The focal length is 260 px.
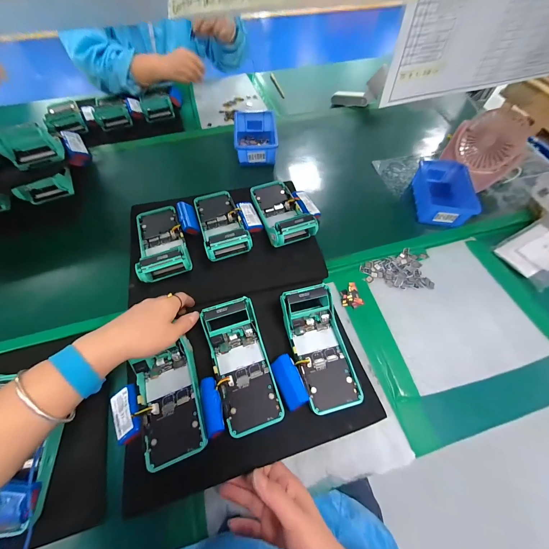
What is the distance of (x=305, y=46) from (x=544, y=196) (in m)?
0.801

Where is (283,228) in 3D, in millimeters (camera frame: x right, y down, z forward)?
(15, -75, 422)

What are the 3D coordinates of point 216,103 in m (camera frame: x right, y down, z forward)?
(-0.178, -0.519, 0.777)

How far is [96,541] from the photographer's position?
11.70 inches

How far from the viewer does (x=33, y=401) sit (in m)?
0.225

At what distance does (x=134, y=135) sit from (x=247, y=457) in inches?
31.71

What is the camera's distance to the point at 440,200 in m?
0.580

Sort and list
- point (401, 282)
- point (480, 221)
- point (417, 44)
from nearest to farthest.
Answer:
point (417, 44), point (401, 282), point (480, 221)

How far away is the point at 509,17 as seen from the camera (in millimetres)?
219

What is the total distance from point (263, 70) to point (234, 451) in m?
1.083

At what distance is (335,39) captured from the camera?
777mm

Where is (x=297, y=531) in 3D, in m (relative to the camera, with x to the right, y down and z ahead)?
(0.023, 0.249, 0.248)

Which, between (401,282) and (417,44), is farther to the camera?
(401,282)

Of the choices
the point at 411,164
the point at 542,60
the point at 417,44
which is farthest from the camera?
the point at 411,164

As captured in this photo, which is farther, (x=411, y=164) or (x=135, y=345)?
(x=411, y=164)

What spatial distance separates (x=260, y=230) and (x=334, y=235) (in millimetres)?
181

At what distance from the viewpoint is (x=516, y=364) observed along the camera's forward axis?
39.5cm

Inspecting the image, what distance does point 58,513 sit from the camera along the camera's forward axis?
306 millimetres

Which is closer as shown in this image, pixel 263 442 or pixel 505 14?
pixel 505 14

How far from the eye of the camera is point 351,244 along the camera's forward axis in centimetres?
55.0

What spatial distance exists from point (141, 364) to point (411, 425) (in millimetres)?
387

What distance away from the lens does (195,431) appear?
1.043 feet

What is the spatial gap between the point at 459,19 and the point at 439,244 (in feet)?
1.310
